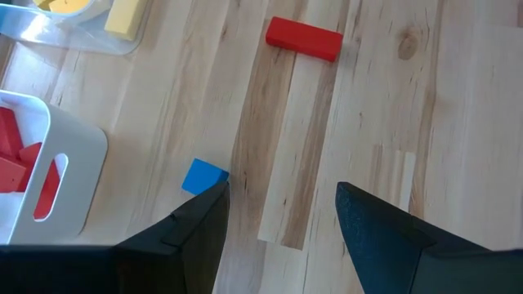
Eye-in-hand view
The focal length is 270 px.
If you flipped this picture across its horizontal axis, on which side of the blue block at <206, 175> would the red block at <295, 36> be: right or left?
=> right
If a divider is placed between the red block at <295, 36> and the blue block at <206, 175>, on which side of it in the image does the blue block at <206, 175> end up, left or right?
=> left
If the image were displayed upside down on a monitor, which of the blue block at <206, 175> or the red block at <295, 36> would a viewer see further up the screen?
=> the blue block
